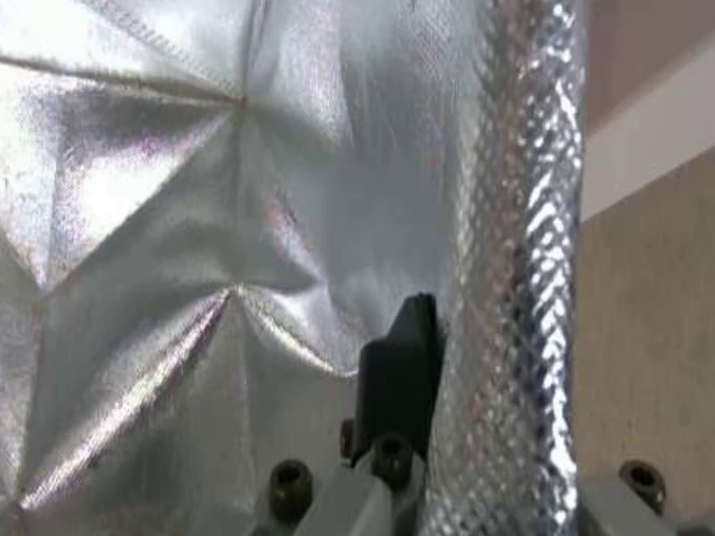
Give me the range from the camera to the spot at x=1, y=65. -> Approx. 269 millimeters.
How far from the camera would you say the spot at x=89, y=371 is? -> Approx. 256 millimeters.
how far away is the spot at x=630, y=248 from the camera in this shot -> Approx. 423 millimeters.
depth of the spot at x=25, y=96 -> Approx. 271 millimeters.
